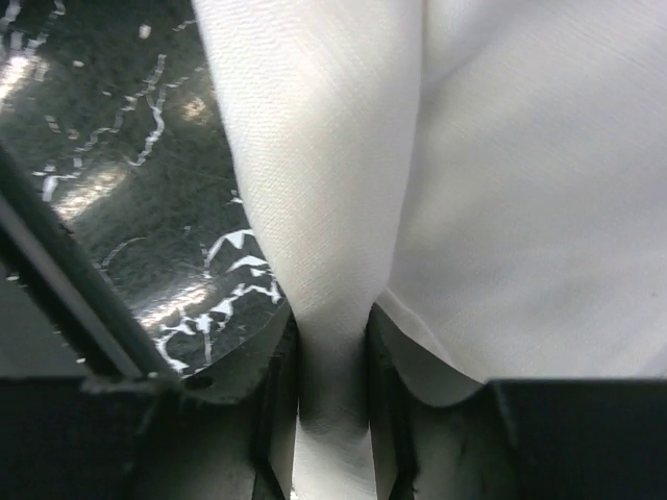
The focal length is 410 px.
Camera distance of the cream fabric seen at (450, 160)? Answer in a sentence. The cream fabric has a depth from the camera of 12.6 cm.
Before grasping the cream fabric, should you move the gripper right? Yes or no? Yes.
